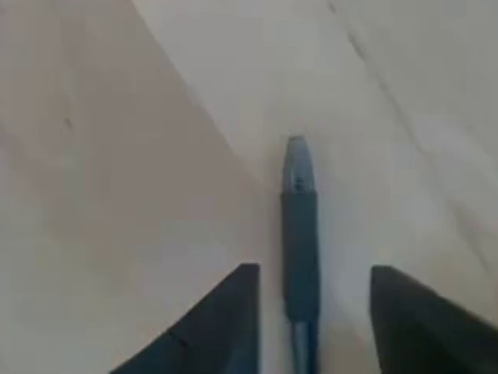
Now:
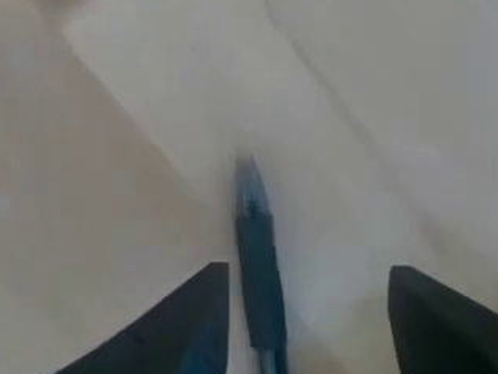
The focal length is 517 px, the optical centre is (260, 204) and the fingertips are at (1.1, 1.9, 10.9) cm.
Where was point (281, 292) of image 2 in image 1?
[318, 266]
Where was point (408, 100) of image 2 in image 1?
[452, 96]
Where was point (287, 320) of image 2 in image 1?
[322, 294]
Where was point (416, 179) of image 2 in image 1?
[452, 171]
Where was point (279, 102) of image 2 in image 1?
[332, 89]
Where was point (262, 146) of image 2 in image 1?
[311, 130]
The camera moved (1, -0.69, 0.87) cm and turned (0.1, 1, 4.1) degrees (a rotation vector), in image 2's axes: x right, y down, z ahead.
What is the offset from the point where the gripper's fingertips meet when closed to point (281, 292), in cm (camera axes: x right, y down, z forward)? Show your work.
Same point in image 1: (318, 266)
Lens distortion: small
Corrected for the turn = (318, 266) rotated by (-0.1, -1, -4.1) degrees = (313, 263)
Disparity in x = 313 - 281 = 32 px
Pixels from centre = 313 - 260 = 53 px
Depth = (focal length * move right - pixels from centre * move ahead) / disparity = (517 * 1 - 53 * 0.87) / 32 = (517 - 46.11) / 32 = 470.89 / 32 = 14.7 cm
Right of the camera = (x - centre x) * depth / focal length = (281 - 260) * 14.7 / 517 = 0.6 cm
Down from the camera = (y - centre y) * depth / focal length = (292 - 204) * 14.7 / 517 = 2.5 cm
From the fingertips = (right, down, depth) - fingertips = (0.6, 2.5, 14.7) - (1.1, 1.9, 10.9) = (-0.5, 0.6, 3.8) cm
Would the fingertips close on that exact spot? no
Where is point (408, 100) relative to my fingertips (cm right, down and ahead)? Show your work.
Same point in image 1: (452, 96)
Lens distortion: small
Corrected for the turn = (452, 96) rotated by (-0.1, -1, -4.1) degrees = (434, 85)
Disparity in x = 434 - 408 = 26 px
Pixels from centre = 434 - 260 = 174 px
Depth = (focal length * move right - pixels from centre * move ahead) / disparity = (517 * 1 - 174 * 0.87) / 26 = (517 - 151.38) / 26 = 365.62 / 26 = 14.1 cm
Right of the camera = (x - centre x) * depth / focal length = (408 - 260) * 14.1 / 517 = 4.0 cm
Down from the camera = (y - centre y) * depth / focal length = (100 - 204) * 14.1 / 517 = -2.8 cm
From the fingertips = (right, down, depth) - fingertips = (4.0, -2.8, 14.1) - (1.1, 1.9, 10.9) = (2.9, -4.7, 3.2) cm
Would the fingertips close on that exact spot? no
